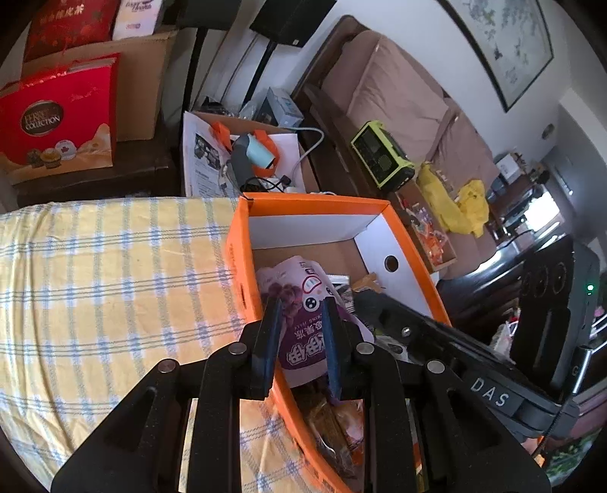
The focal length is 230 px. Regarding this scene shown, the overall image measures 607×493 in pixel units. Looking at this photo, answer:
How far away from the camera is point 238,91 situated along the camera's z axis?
2.388ft

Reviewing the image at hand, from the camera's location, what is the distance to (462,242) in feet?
3.370

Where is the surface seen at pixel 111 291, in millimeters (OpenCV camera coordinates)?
(-155, 38, 142)

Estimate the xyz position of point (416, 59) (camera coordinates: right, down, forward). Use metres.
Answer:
(0.546, -0.884, 0.751)

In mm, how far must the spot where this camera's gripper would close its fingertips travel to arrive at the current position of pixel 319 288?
49

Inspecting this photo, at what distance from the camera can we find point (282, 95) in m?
0.755

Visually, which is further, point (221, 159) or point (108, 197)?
point (221, 159)

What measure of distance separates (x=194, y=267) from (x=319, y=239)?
13.5cm

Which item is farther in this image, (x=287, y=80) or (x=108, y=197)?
(x=287, y=80)

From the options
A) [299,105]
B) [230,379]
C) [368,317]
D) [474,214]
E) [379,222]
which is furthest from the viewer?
[474,214]

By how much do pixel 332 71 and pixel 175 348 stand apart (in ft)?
3.079

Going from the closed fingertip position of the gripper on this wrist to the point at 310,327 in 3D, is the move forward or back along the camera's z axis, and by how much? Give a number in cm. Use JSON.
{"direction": "forward", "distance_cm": 3.5}

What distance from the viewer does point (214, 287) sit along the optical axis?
7.54 inches

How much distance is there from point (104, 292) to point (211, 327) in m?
0.099

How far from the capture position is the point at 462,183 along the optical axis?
3.858 feet

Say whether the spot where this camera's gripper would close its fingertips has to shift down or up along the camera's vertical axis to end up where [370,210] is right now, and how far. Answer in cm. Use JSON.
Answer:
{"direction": "up", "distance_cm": 7.3}

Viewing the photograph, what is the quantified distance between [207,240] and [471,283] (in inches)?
92.32

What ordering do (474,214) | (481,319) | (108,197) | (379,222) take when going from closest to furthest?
(379,222), (108,197), (474,214), (481,319)

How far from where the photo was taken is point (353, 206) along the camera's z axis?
22.4cm

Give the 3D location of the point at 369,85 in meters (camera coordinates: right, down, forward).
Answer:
(0.222, -0.522, 0.618)

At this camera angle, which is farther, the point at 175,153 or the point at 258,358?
the point at 175,153

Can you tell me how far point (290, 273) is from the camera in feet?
0.603

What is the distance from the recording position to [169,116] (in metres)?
0.637

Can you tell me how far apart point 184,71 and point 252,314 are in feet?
2.640

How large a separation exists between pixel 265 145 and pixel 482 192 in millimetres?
1422

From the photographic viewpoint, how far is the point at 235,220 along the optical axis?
0.167 meters

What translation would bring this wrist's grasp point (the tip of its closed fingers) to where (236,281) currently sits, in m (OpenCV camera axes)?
(-0.058, -0.003, 0.072)
